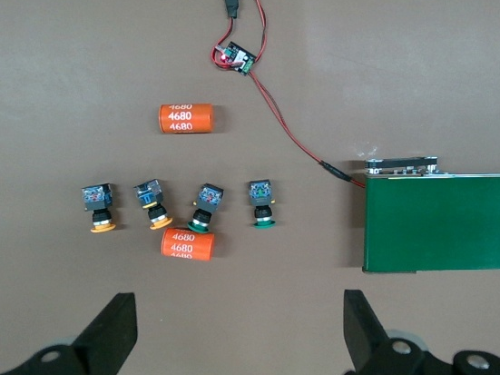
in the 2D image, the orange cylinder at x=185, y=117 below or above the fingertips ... Above
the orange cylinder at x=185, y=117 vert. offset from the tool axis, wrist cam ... 0.10 meters up
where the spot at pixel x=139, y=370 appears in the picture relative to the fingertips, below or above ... Below
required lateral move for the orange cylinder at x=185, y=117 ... Left
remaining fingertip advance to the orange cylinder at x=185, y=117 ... 0.39 meters
